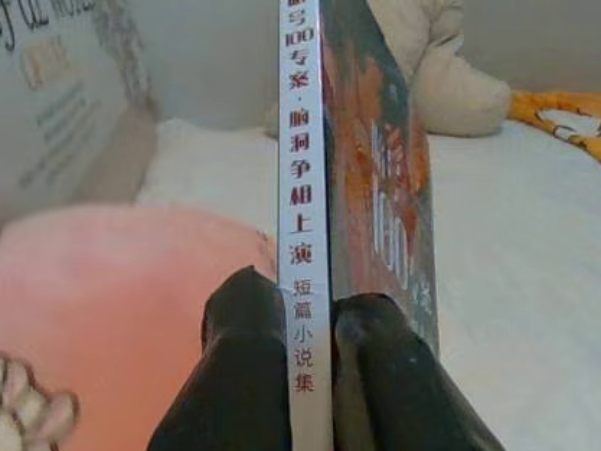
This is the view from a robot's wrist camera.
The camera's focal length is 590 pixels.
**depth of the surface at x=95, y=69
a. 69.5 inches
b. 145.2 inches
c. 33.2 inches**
c

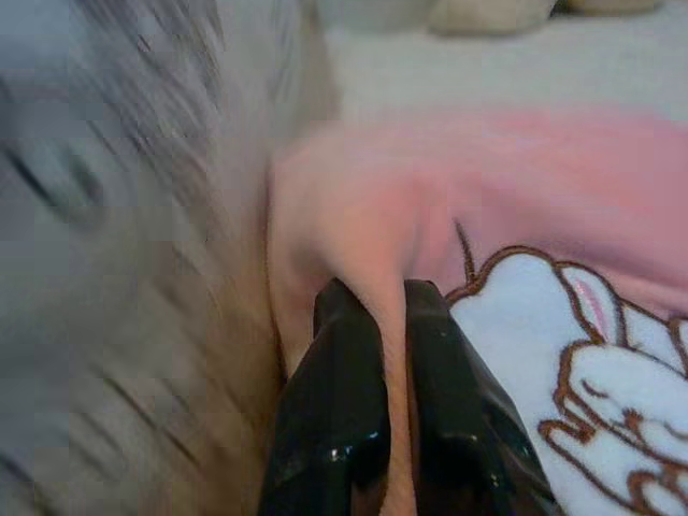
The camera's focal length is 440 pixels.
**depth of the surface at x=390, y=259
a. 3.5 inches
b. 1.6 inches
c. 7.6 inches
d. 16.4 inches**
a

